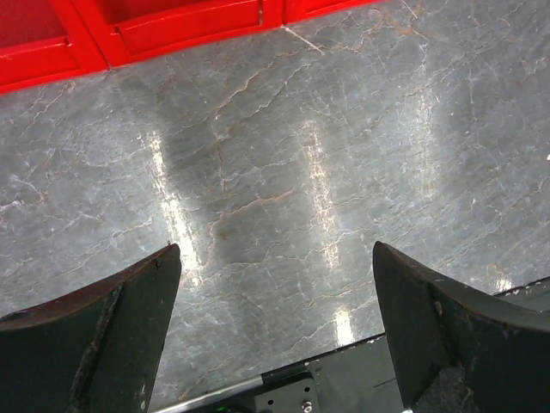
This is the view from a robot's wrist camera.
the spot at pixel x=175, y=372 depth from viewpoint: 324 mm
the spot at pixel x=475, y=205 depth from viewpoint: 352 mm
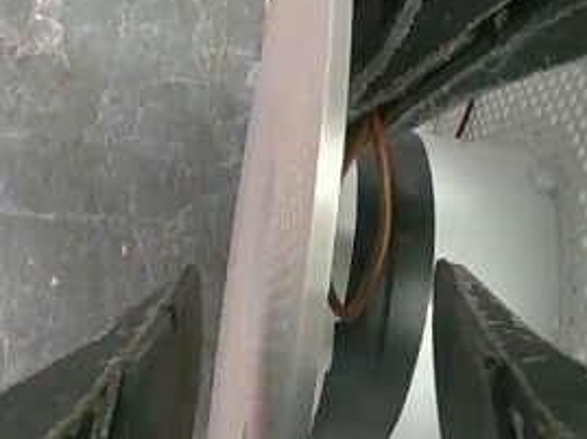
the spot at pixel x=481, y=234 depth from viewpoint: 180 mm
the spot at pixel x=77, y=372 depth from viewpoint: 101 mm
